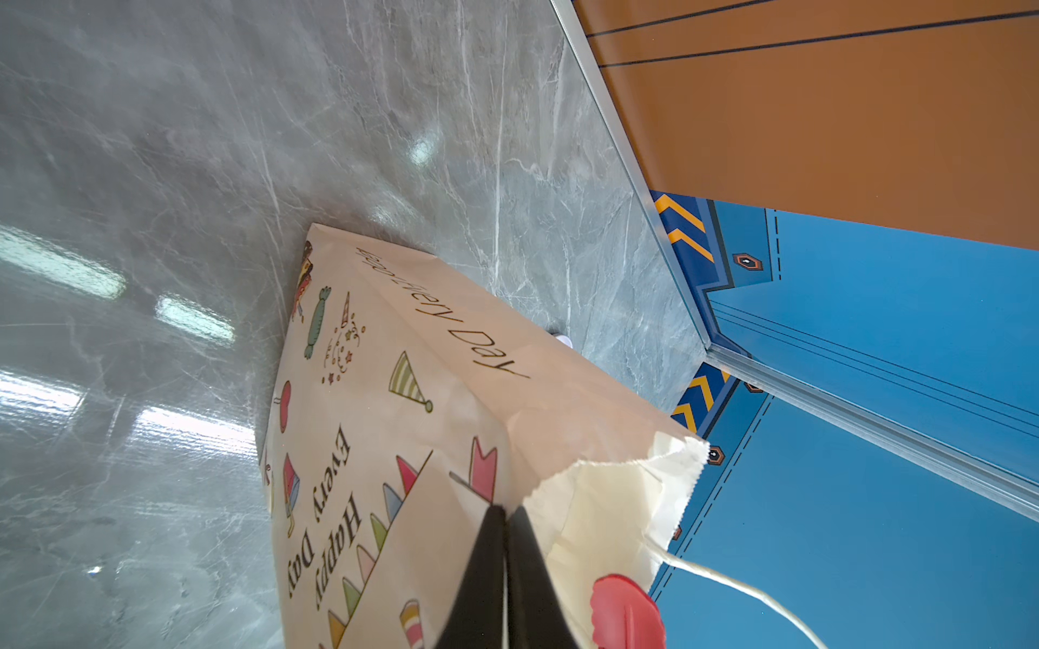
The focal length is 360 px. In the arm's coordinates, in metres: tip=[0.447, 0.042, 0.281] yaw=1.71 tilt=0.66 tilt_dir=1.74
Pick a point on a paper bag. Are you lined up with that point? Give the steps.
Paper bag: at (438, 411)
Spot straight below the gripper: (347, 323)
Offset right in the picture ≈ 0.000 m
Offset up in the picture ≈ 0.013 m (as if seen from straight overhead; perspective puts the point's pixel below the landing spot)
Picture right, in the arm's axes = (cos(yaw), sin(yaw)) = (cos(1.71), sin(1.71)) = (-0.139, 0.990)
Picture up, in the arm's axes = (-sin(yaw), cos(yaw)) = (-0.990, -0.139)
Move = offset right × picture right + offset up × picture up = 0.000 × (-0.139, 0.990) + 0.013 × (-0.990, -0.139) = (-0.013, -0.002) m
New position = tip + move = (0.447, 0.042) + (-0.013, -0.002) = (0.434, 0.040) m
Length of the move = √((-0.013)² + (-0.002)²) = 0.013 m
Lined up (within 0.02 m)? 0.013 < 0.02, so yes
